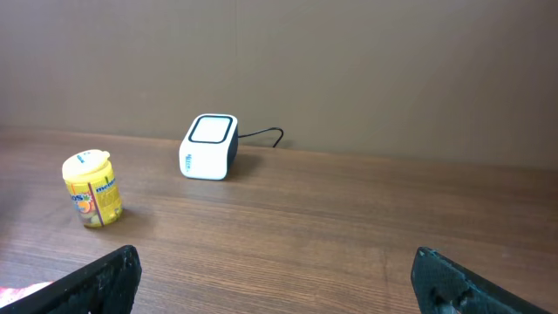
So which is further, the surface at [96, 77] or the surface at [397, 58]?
the surface at [96, 77]
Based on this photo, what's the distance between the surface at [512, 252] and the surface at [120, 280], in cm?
45.4 centimeters
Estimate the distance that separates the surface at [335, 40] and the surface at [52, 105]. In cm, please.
73.8 centimeters
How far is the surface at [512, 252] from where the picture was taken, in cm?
36.0 centimeters
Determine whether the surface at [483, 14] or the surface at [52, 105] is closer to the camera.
the surface at [483, 14]
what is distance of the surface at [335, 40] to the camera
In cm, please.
54.8 centimeters
